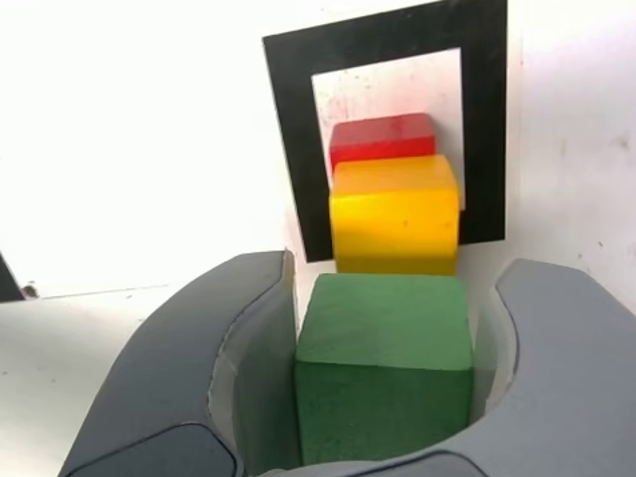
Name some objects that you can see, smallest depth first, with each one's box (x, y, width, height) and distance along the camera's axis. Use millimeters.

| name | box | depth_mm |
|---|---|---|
| yellow block | [329, 155, 130, 120] | 168 |
| red block | [329, 114, 107, 56] | 198 |

